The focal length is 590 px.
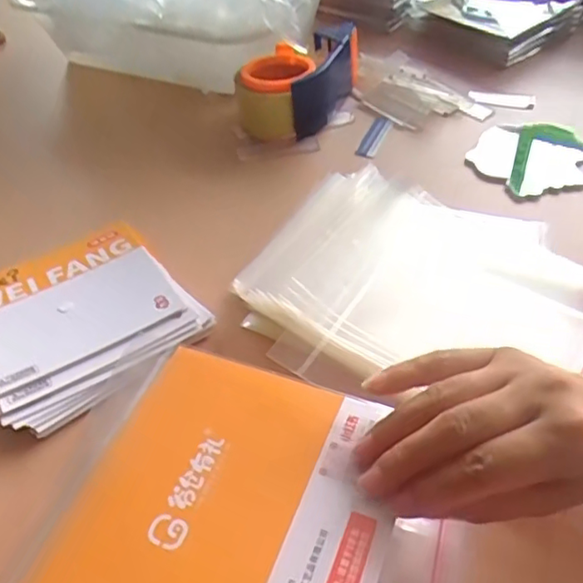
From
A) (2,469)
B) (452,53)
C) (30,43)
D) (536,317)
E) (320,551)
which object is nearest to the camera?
(320,551)

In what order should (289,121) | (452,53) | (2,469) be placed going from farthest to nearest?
(452,53), (289,121), (2,469)

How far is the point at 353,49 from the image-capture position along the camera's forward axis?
0.615 meters

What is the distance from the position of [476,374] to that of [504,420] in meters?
0.028

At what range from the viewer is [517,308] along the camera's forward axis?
39.3cm

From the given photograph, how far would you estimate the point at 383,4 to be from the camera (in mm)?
691

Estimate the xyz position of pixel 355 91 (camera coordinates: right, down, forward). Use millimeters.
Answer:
(67, -210, 624)

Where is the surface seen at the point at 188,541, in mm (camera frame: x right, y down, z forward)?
(-43, 104, 244)

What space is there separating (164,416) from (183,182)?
1.163 ft

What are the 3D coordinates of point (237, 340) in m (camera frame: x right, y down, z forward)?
(-0.038, 0.034, 0.411)

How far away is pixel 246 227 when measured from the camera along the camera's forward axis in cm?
61.0

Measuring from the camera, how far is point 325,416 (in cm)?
28.4

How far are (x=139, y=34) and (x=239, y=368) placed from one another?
1.468ft

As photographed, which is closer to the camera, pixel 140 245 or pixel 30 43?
pixel 140 245

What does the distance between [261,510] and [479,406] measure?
103 mm

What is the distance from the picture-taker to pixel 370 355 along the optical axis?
368 mm

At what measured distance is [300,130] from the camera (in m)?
0.573

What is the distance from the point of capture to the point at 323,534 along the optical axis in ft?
0.794

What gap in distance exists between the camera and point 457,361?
0.267 meters

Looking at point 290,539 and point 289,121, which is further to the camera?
point 289,121

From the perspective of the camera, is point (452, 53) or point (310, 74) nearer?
point (310, 74)

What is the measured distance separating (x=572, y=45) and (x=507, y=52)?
4.47 inches

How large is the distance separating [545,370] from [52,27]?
0.627m
